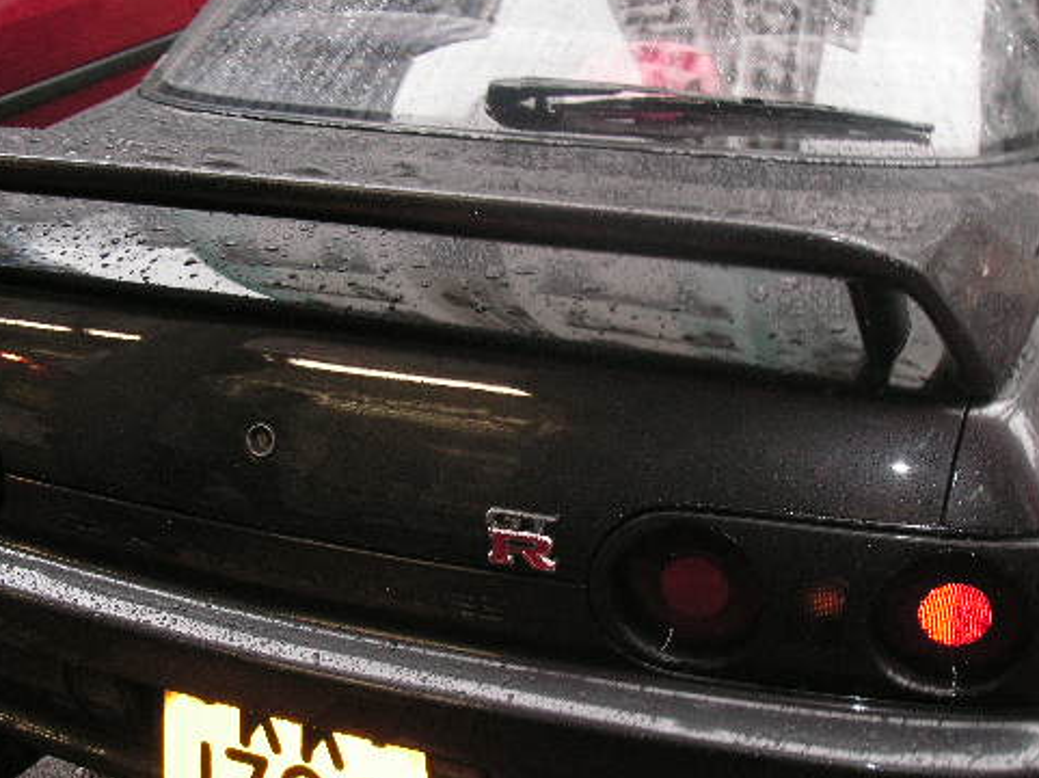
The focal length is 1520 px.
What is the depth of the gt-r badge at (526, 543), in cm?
143.8
